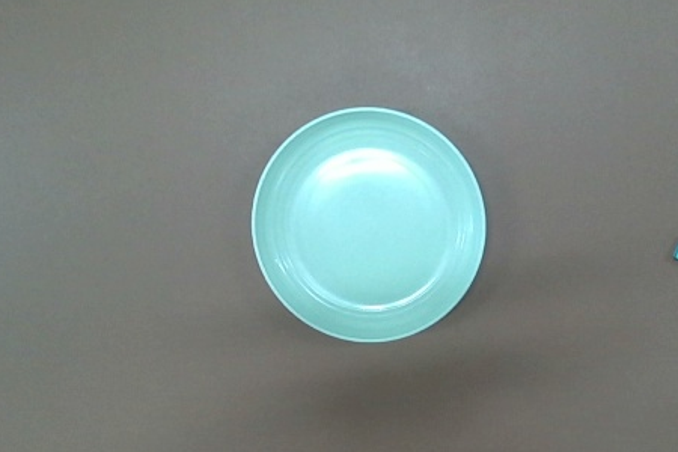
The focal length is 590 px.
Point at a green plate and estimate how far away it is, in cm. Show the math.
Position in the image: (369, 213)
Edge pixels: (285, 142), (452, 308)
Size in pixels = √((452 − 285)² + (308 − 142)²) = 235 px
True size ≈ 19.7 cm
Depth = focal length × true size ÷ size in pixels = 590 × 19.7 ÷ 235 = 49.5 cm
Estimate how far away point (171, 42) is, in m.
0.484
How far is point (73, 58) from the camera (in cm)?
48.7
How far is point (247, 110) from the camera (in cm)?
49.5
